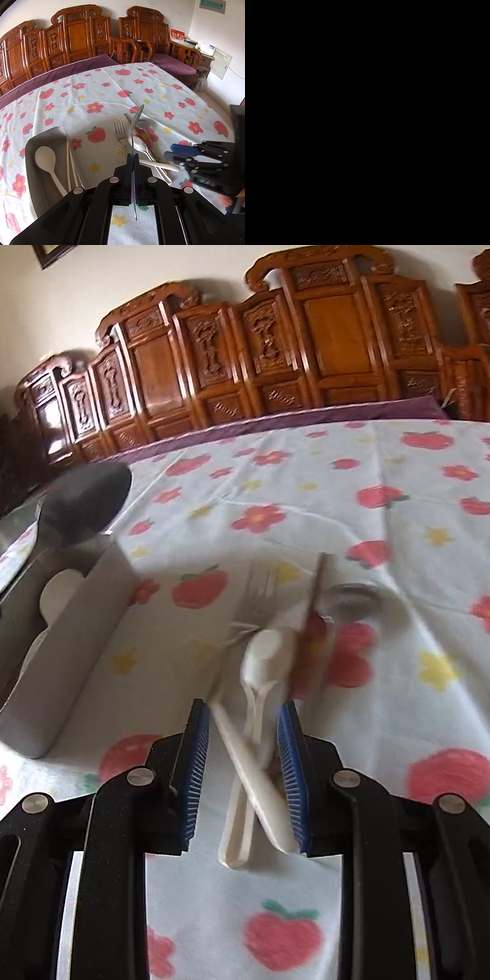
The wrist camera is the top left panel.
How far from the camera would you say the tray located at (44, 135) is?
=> 237 millimeters
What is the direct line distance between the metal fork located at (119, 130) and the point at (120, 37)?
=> 1198 millimeters
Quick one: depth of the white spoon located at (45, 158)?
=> 221 millimeters
